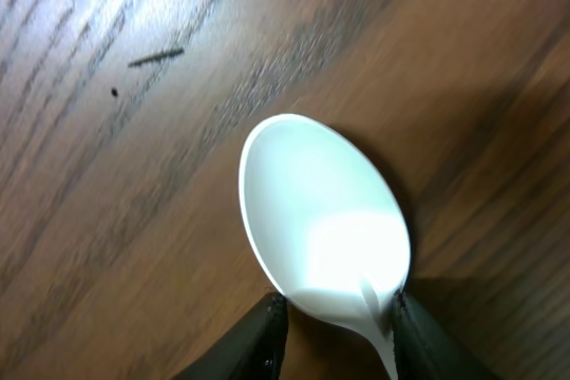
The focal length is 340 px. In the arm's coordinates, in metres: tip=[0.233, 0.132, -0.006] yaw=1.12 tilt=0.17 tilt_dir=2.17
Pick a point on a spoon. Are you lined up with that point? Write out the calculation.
Spoon: pixel (324, 223)
Where the gripper would land: (329, 302)
Error right in the image ≈ -0.001 m
Error up in the image ≈ 0.024 m
Image right, in the arm's axes = (cos(yaw), sin(yaw)) = (cos(1.12), sin(1.12)) = (0.436, 0.900)
Image up, in the arm's axes = (-sin(yaw), cos(yaw)) = (-0.900, 0.436)
Move = error right × image right + error up × image up = -0.001 × (0.436, 0.900) + 0.024 × (-0.900, 0.436) = (-0.022, 0.010) m
New position = tip + move = (0.233, 0.132) + (-0.022, 0.010) = (0.211, 0.142) m
Length of the move = √((-0.022)² + 0.010²) = 0.024 m
Lined up (within 0.02 m)? 0.024 ≥ 0.02, so no
